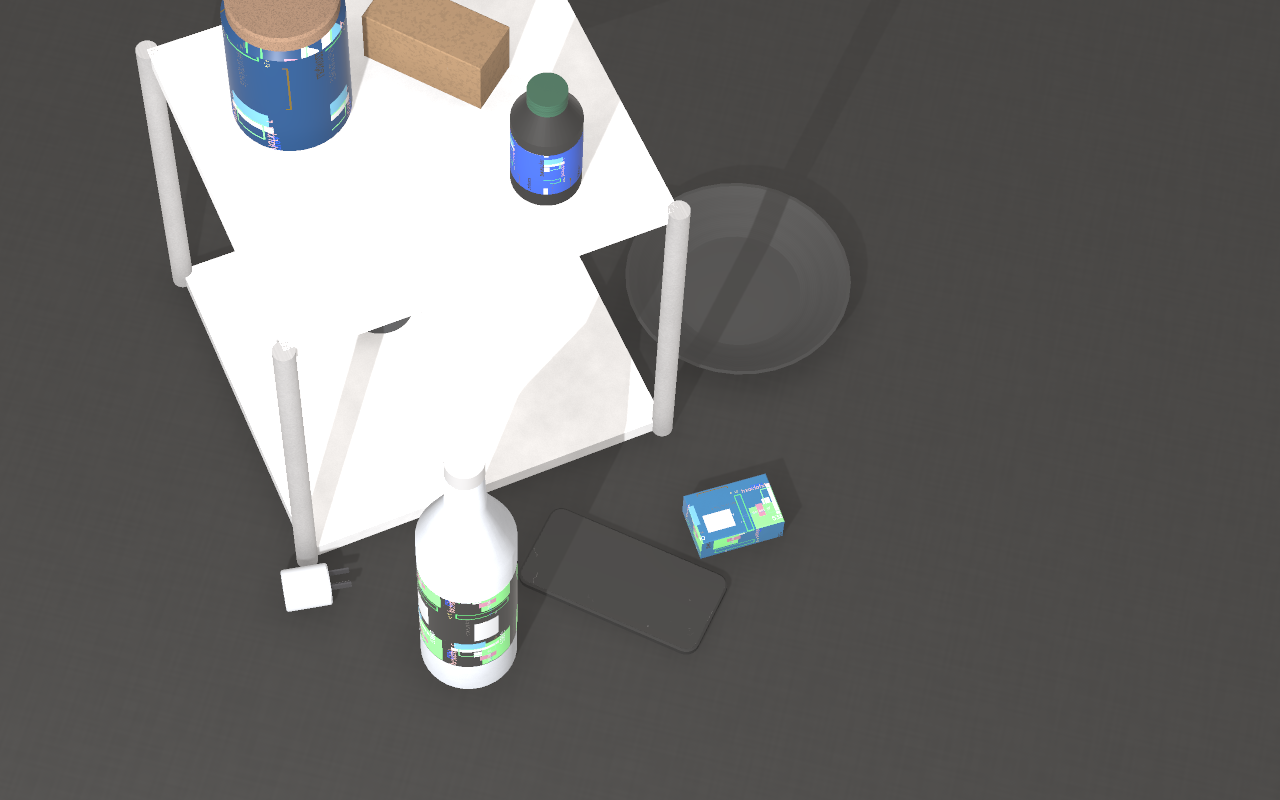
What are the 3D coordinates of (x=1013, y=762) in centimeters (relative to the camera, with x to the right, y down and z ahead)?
(29.1, 28.2, 260.7)

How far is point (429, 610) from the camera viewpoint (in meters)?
2.530

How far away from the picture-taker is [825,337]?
9.072 feet

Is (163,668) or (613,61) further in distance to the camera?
(613,61)

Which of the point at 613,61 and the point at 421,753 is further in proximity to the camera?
the point at 613,61

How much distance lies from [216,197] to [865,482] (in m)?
0.603

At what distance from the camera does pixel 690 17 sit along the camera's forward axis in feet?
9.692

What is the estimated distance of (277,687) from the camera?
2618 millimetres

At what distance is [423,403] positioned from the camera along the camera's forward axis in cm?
273.4

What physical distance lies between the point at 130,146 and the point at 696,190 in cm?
48.6

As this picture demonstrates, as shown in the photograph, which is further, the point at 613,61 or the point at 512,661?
the point at 613,61

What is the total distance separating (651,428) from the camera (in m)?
2.740

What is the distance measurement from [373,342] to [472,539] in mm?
368

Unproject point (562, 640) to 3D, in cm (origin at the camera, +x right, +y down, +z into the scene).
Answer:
(-6.1, 19.0, 264.7)

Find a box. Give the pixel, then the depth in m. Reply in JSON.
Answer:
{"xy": [733, 515], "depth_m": 2.677}

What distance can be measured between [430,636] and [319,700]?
113mm

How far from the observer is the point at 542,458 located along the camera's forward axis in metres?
2.712

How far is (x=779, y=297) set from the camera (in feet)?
9.211
